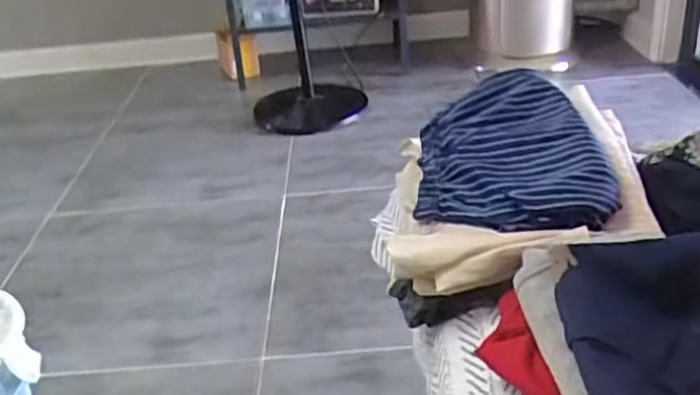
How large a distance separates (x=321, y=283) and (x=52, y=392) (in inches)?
19.38

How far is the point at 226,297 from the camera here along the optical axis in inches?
51.88

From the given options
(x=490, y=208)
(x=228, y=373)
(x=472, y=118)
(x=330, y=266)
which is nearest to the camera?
(x=490, y=208)

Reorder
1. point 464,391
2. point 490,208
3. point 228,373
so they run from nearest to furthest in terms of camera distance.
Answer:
point 464,391, point 490,208, point 228,373

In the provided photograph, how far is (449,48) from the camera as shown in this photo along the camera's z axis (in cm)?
240.9

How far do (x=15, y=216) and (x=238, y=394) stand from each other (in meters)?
0.75

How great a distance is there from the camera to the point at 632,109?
1.73 meters

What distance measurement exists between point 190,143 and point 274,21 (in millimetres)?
507

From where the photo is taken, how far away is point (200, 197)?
1.61 metres

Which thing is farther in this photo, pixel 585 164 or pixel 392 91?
pixel 392 91

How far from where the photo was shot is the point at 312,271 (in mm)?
1383

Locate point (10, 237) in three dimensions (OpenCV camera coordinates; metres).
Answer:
(-0.718, 0.084, 1.522)

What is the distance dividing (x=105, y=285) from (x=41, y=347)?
0.15m

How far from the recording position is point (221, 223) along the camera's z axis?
151.0 centimetres

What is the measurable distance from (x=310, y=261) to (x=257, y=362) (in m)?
0.28

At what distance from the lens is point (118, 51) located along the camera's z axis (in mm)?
2444

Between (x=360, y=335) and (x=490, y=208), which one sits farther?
(x=360, y=335)

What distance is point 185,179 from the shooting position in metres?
1.70

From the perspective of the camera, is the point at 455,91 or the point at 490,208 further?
the point at 455,91

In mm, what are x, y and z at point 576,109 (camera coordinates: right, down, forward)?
(247, -96, 785)

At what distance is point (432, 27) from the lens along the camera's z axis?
221.9 centimetres

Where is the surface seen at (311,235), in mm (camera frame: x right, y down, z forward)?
(-84, 82, 1547)

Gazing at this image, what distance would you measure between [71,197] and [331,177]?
0.62m
